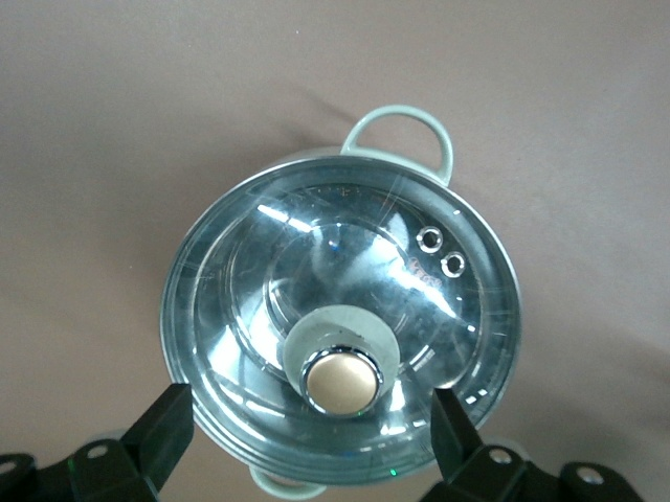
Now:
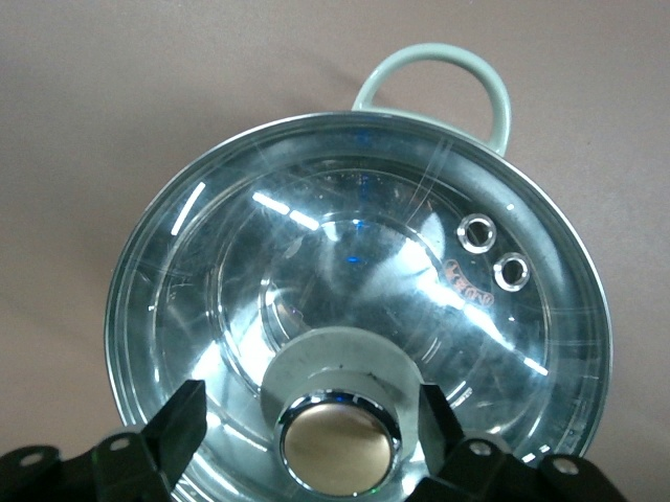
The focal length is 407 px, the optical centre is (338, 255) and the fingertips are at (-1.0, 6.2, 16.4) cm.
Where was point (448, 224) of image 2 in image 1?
[410, 224]
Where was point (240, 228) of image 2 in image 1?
[249, 233]
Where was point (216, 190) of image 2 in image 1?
[242, 209]
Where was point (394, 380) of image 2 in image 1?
[376, 339]
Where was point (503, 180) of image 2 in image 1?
[448, 201]
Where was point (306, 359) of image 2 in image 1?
[316, 327]
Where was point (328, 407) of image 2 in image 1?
[334, 356]
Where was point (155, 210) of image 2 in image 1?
[199, 225]
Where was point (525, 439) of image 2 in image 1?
[467, 382]
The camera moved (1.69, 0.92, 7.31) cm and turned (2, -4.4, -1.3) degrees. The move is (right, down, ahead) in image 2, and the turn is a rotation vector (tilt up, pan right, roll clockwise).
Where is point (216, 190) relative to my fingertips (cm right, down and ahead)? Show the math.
In image 1: (242, 209)
Lens distortion: small
Without the rotation = (242, 209) rotated by (-2, 4.4, 1.3) degrees = (276, 222)
Disparity in x = 276 − 216 = 60 px
Pixels from centre = 276 − 338 = -62 px
Depth = (focal length × move right − pixels from centre × move ahead) / disparity = (407 × 1.69 − (-62) × 7.31) / 60 = (687.83 − (-453.22)) / 60 = 1141.05 / 60 = 19.0 cm
Right of the camera = (x − centre x) × depth / focal length = (216 − 338) × 19.0 / 407 = -5.7 cm
Down from the camera = (y − centre y) × depth / focal length = (190 − 255) × 19.0 / 407 = -3.0 cm
Offset = (right, down, depth) − fingertips = (-5.7, -3.0, 19.0) − (-1.0, 6.2, 16.4) = (-4.7, -9.2, 2.6) cm
Would closing now pinch that exact spot? no
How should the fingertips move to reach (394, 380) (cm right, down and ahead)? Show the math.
In image 1: (376, 339)
Lens distortion: small
Without the rotation = (376, 339) rotated by (-2, 4.4, 1.3) degrees = (406, 356)
Disparity in y = 356 − 380 = -24 px
Pixels from centre = 356 − 255 = 101 px
Depth = (focal length × move down − pixels from centre × move ahead) / disparity = (407 × 0.92 − 101 × 7.31) / (-24) = (374.44 − 738.31) / (-24) = -363.87 / (-24) = 15.2 cm
Right of the camera = (x − centre x) × depth / focal length = (394 − 338) × 15.2 / 407 = 2.1 cm
Down from the camera = (y − centre y) × depth / focal length = (380 − 255) × 15.2 / 407 = 4.7 cm
Offset = (right, down, depth) − fingertips = (2.1, 4.7, 15.2) − (-1.0, 6.2, 16.4) = (3.1, -1.5, -1.2) cm
Would closing now pinch that exact spot? maybe
